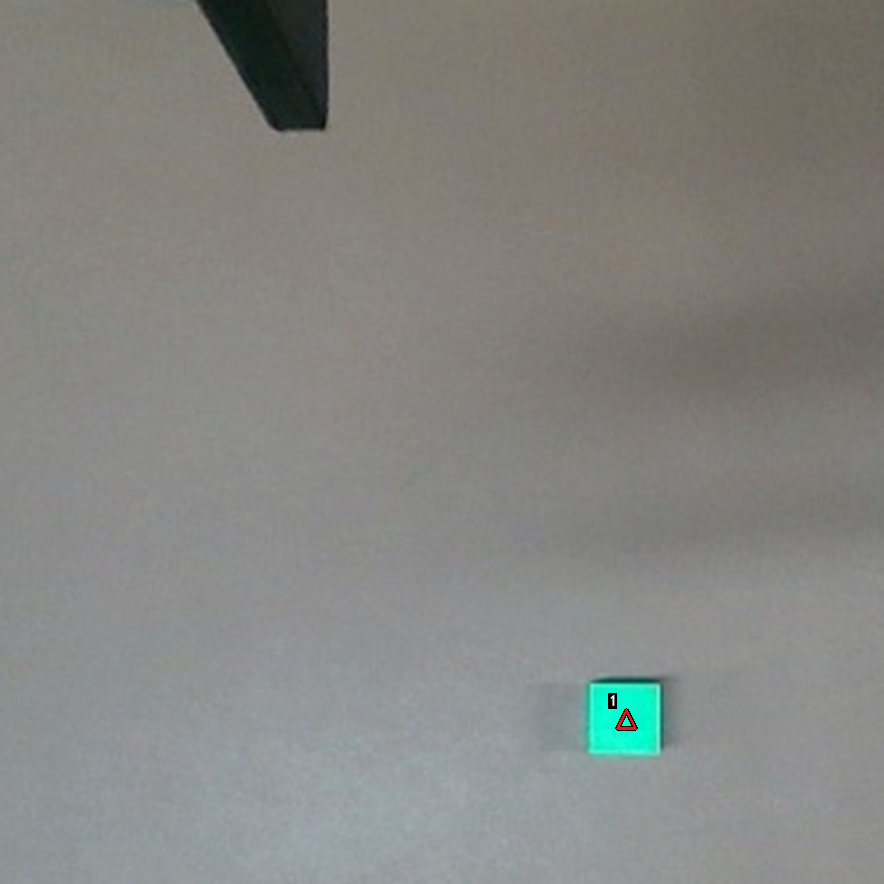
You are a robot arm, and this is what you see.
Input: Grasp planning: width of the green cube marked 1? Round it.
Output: The real-world width of the green cube marked 1 is close to 0.04 metres.
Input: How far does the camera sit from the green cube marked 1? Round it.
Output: From where the picture was taken, the green cube marked 1 is about 0.56 metres away.
